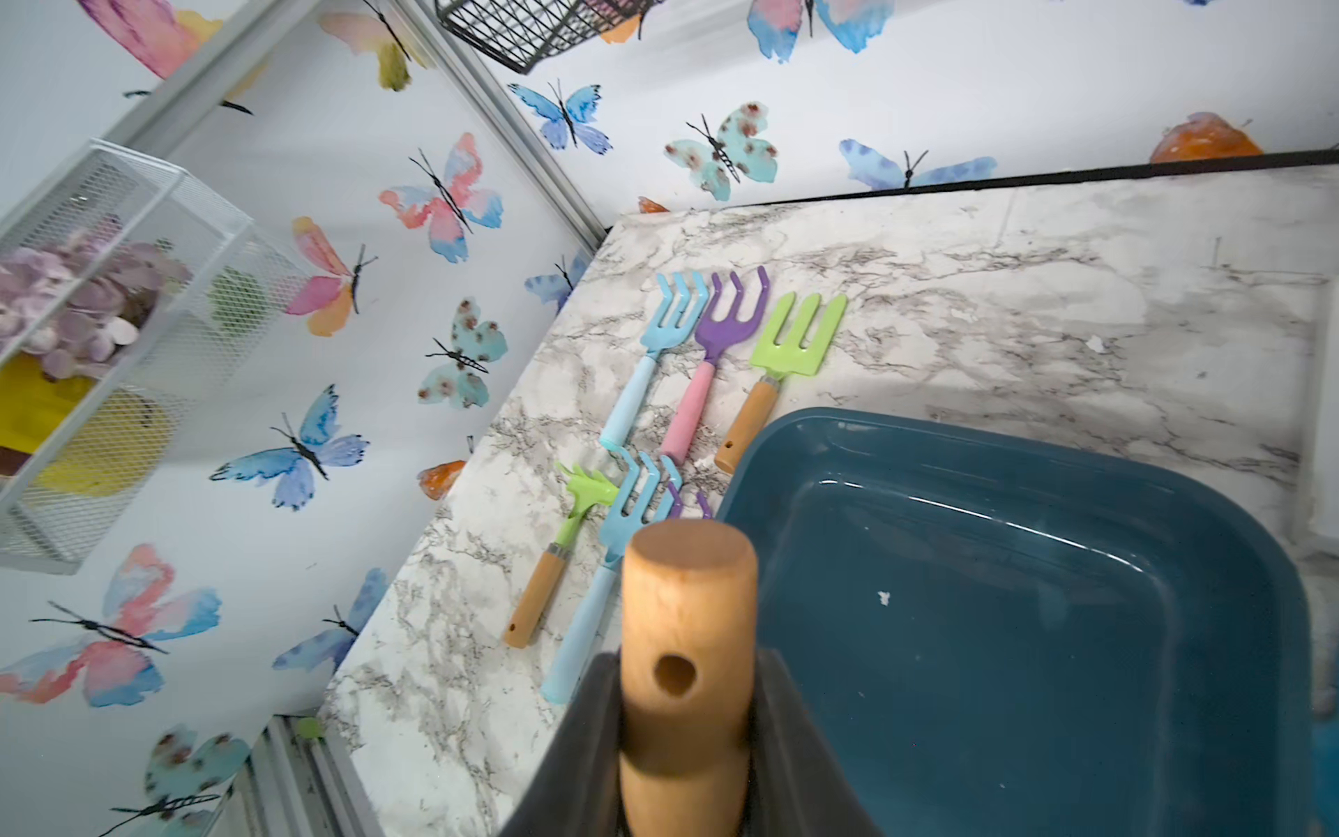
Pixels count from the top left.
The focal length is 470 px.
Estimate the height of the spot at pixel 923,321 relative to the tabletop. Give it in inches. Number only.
0.0

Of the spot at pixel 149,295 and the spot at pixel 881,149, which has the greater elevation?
spot at pixel 149,295

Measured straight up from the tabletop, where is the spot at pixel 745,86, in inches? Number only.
4.7

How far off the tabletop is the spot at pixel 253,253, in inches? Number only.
11.5

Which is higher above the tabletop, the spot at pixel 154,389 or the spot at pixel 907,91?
spot at pixel 154,389

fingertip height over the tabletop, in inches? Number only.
9.8

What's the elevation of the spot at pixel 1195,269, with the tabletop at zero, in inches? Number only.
0.0

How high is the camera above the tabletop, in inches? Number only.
13.6

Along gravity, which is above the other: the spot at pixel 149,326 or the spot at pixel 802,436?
spot at pixel 149,326

